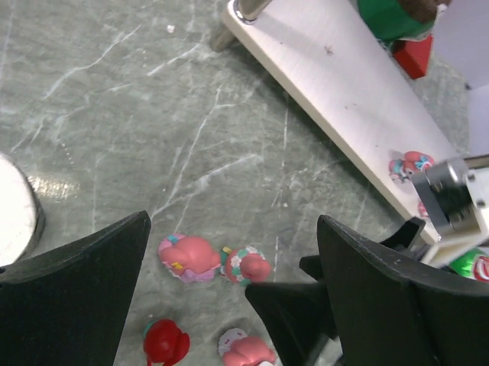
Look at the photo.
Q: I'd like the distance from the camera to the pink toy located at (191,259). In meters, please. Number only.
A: 0.265
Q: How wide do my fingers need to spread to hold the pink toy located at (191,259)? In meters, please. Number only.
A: 0.043
